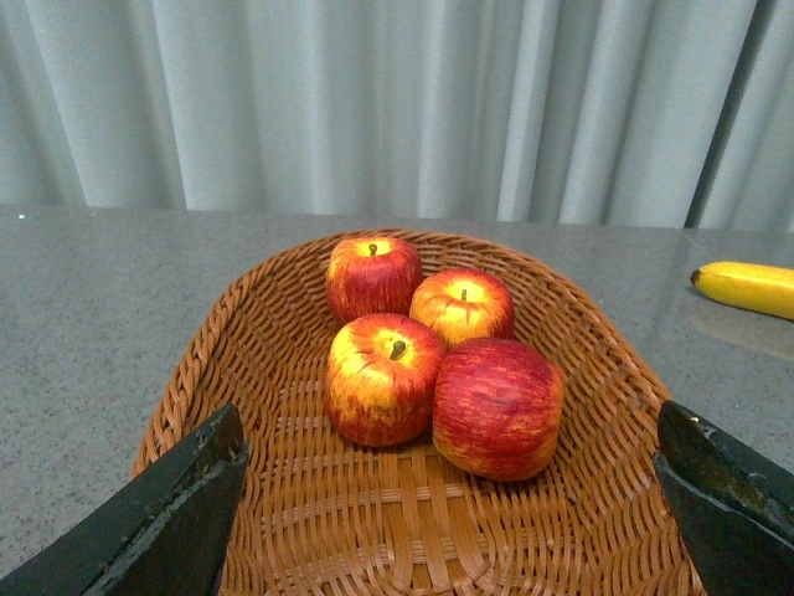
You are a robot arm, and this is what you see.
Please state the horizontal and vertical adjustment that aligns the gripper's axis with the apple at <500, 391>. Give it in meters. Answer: right: 0.037 m; down: 0.080 m
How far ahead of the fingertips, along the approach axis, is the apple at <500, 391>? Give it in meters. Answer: 0.096 m
